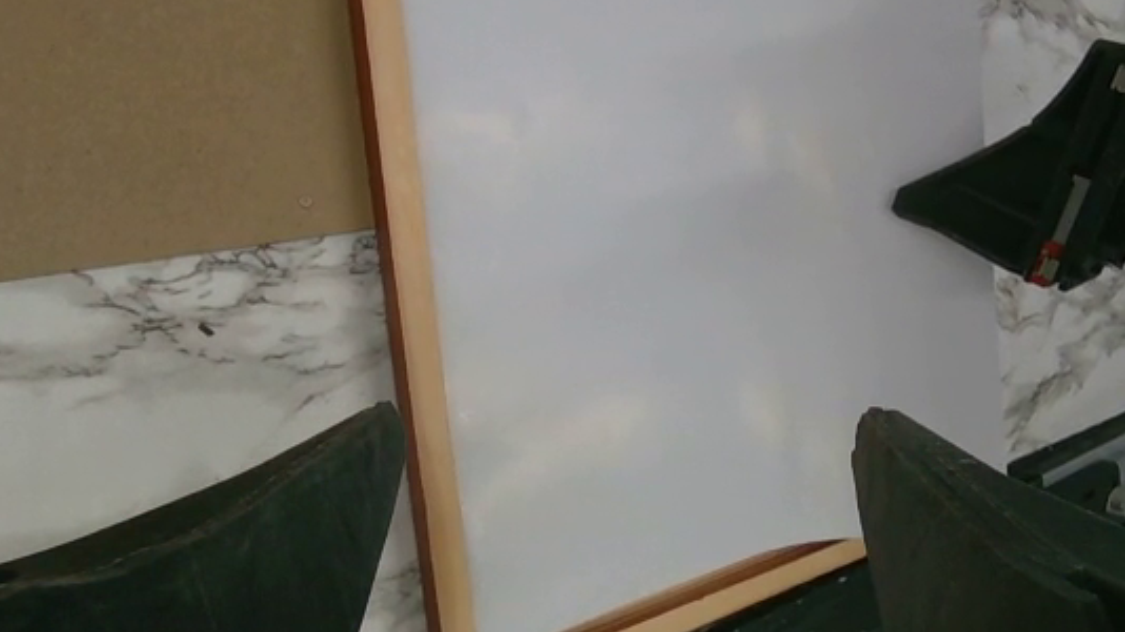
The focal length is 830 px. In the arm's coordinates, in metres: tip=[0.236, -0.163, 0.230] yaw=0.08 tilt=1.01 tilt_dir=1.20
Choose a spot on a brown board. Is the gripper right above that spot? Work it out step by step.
Brown board: at (171, 104)
Where the gripper would land: (347, 370)
Gap right in the image ≈ -0.061 m
Gap up in the image ≈ 0.096 m
Image right, in the arm's axes = (cos(yaw), sin(yaw)) = (cos(0.08), sin(0.08)) = (0.997, 0.080)
Image up, in the arm's axes = (-sin(yaw), cos(yaw)) = (-0.080, 0.997)
Move = gap right * image right + gap up * image up = -0.061 * (0.997, 0.080) + 0.096 * (-0.080, 0.997) = (-0.068, 0.091) m
Goal = tip + move = (0.236, -0.163) + (-0.068, 0.091) = (0.168, -0.072) m
Length of the move = sqrt((-0.068)^2 + 0.091^2) = 0.114 m
Lined up (within 0.02 m)? 0.114 >= 0.02, so no
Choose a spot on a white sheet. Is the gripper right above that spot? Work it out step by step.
White sheet: at (696, 22)
Where the gripper would land: (347, 370)
Gap right in the image ≈ 0.166 m
Gap up in the image ≈ 0.168 m
Image right, in the arm's axes = (cos(yaw), sin(yaw)) = (cos(0.08), sin(0.08)) = (0.997, 0.080)
Image up, in the arm's axes = (-sin(yaw), cos(yaw)) = (-0.080, 0.997)
Move = gap right * image right + gap up * image up = 0.166 * (0.997, 0.080) + 0.168 * (-0.080, 0.997) = (0.152, 0.181) m
Goal = tip + move = (0.236, -0.163) + (0.152, 0.181) = (0.388, 0.018) m
Length of the move = sqrt(0.152^2 + 0.181^2) = 0.236 m
Lined up (within 0.02 m)? 0.236 >= 0.02, so no
